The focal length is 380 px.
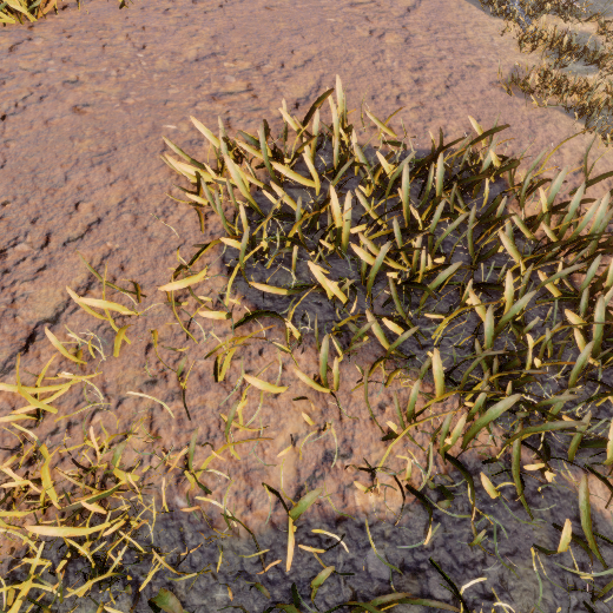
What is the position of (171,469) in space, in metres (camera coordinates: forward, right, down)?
(2.97, -1.06, 1.29)

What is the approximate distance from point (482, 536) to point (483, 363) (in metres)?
1.46

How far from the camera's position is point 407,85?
687 cm

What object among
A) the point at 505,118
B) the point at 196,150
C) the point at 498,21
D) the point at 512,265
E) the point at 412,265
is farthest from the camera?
the point at 498,21

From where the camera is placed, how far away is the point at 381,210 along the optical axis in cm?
503

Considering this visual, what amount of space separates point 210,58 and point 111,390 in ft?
20.1

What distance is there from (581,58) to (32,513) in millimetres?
11560

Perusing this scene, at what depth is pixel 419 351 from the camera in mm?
3912

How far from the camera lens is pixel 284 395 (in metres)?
3.52

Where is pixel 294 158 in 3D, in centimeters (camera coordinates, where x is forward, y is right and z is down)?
(490, -15, -190)

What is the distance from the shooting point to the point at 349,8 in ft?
28.1

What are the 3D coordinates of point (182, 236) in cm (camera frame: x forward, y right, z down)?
(446, -145, -82)

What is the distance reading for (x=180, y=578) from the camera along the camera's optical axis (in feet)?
8.26

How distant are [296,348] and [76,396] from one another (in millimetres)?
2039

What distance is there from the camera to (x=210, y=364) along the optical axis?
11.9ft

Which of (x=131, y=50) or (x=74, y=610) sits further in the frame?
(x=131, y=50)

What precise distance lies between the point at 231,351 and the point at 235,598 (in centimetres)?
184

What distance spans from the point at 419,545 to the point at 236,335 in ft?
7.90

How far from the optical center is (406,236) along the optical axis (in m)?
4.81

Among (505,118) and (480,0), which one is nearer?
(505,118)

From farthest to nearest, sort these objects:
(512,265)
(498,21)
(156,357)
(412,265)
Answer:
(498,21) > (512,265) > (412,265) > (156,357)

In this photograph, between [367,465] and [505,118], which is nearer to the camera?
[367,465]

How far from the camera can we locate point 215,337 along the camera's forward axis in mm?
3786
